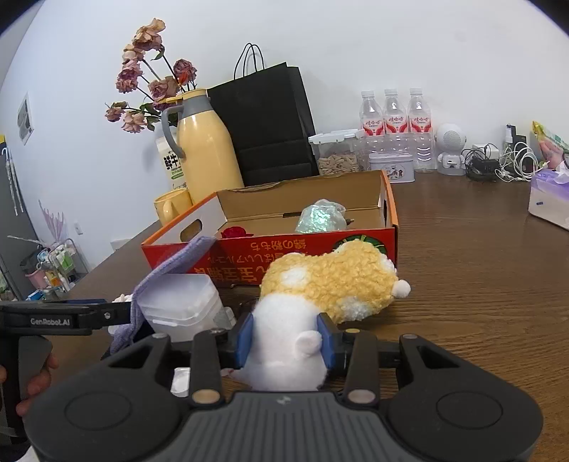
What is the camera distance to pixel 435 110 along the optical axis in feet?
1.734

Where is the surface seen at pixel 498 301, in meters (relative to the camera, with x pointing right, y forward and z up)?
(0.209, 0.195, -0.044)

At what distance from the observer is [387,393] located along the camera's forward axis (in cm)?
15.0

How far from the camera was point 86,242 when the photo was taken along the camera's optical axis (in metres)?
1.390

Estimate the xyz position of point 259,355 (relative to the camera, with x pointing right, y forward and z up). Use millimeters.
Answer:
(-12, 121, -47)

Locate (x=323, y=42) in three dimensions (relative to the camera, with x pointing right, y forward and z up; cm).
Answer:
(10.1, 52.5, 57.0)

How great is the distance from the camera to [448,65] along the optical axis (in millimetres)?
445

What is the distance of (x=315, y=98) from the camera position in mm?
623

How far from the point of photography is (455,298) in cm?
21.9

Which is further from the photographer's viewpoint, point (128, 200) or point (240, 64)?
point (128, 200)

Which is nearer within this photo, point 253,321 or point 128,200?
point 253,321

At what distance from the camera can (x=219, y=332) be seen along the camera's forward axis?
9.9 centimetres

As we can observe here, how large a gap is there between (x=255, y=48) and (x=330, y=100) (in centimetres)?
27.5

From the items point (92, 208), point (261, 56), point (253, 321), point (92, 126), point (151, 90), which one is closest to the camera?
point (253, 321)

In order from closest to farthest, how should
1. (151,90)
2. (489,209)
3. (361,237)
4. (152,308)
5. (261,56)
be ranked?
1. (152,308)
2. (361,237)
3. (489,209)
4. (151,90)
5. (261,56)

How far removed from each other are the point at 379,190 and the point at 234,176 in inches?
13.74

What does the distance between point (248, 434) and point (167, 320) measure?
0.156 m

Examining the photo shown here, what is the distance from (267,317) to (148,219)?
113.8cm

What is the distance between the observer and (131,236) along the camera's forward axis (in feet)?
3.862

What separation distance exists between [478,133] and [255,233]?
0.641m

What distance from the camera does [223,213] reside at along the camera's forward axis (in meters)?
0.529

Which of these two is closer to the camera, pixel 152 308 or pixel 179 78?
pixel 152 308

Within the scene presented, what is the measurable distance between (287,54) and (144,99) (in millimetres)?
581
